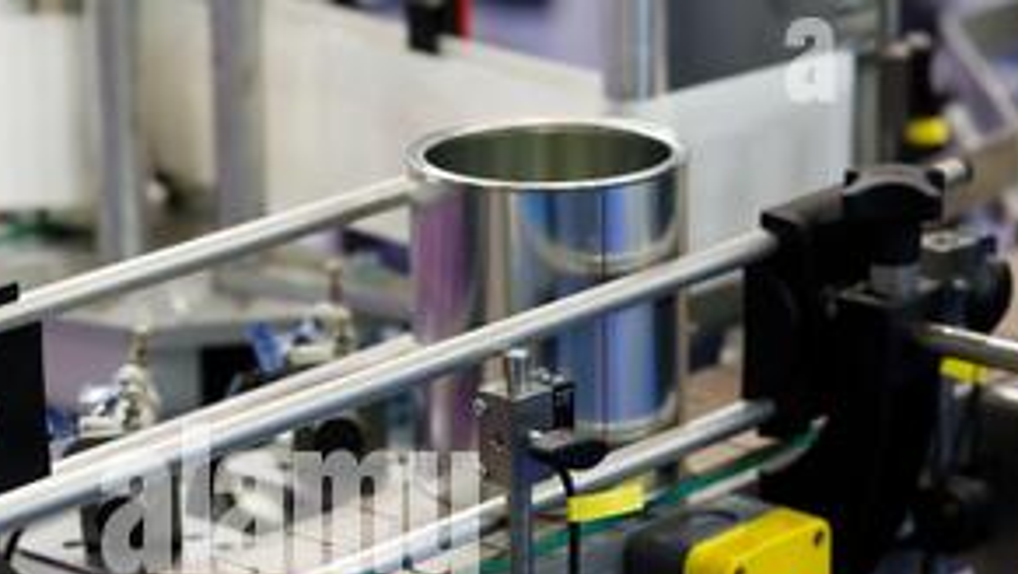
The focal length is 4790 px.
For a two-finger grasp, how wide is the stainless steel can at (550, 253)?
0.10 m.
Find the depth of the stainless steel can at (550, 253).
1.67 m.
